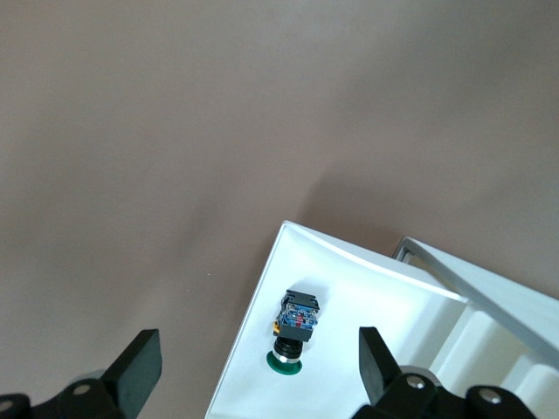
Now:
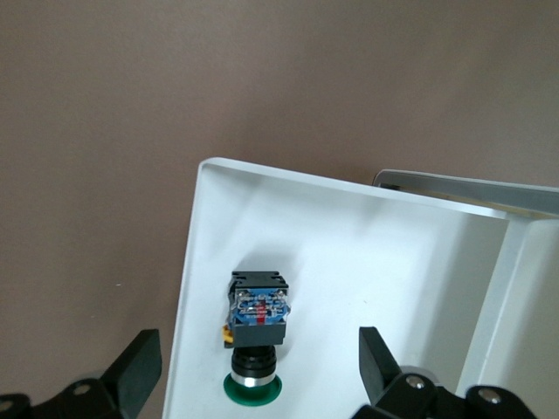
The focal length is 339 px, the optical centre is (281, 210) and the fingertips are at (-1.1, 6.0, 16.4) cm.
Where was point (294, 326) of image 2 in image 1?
[318, 333]
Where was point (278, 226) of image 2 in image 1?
[321, 269]
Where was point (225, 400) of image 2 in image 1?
[265, 365]
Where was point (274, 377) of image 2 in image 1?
[298, 361]
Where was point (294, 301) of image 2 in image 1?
[321, 318]
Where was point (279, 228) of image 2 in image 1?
[322, 270]
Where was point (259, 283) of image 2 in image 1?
[302, 302]
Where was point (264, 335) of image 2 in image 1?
[298, 334]
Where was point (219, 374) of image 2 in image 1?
[265, 349]
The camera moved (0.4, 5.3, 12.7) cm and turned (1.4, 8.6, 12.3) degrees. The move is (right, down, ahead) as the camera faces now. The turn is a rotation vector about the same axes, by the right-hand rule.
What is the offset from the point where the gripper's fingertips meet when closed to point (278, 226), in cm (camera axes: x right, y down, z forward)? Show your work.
Match in image 1: (321, 269)
Lens distortion: small
Without the rotation = (321, 269) rotated by (-1.4, -8.6, -12.3) degrees = (283, 273)
Parallax in y = 273 - 226 = 47 px
Pixels from centre = 273 - 210 = 63 px
Depth = (focal length × move down - pixels from centre × move ahead) / parallax = (339 × 5.3 - 63 × 12.7) / 47 = (1796.7 - 800.1) / 47 = 996.6 / 47 = 21.2 cm
Right of the camera = (x - centre x) × depth / focal length = (278 - 281) × 21.2 / 339 = -0.2 cm
Down from the camera = (y - centre y) × depth / focal length = (226 - 210) × 21.2 / 339 = 1.0 cm
Offset = (right, down, depth) - fingertips = (-0.2, 1.0, 21.2) - (-1.1, 6.0, 16.4) = (0.9, -5.0, 4.8) cm
If I closed now, would that point be between the fingertips? no
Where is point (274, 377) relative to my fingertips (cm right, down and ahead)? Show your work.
Match in image 1: (298, 361)
Lens distortion: small
Without the rotation = (298, 361) rotated by (-1.4, -8.6, -12.3) degrees = (280, 369)
Parallax in y = 369 - 377 = -8 px, too small to triangulate
Depth by eye ≈ 22.8 cm
Right of the camera = (x - centre x) × depth / focal length = (274 - 281) × 22.8 / 339 = -0.5 cm
Down from the camera = (y - centre y) × depth / focal length = (377 - 210) × 22.8 / 339 = 11.2 cm
Offset = (right, down, depth) - fingertips = (-0.5, 11.2, 22.8) - (-1.1, 6.0, 16.4) = (0.6, 5.2, 6.4) cm
If I closed now, would that point be between the fingertips? no
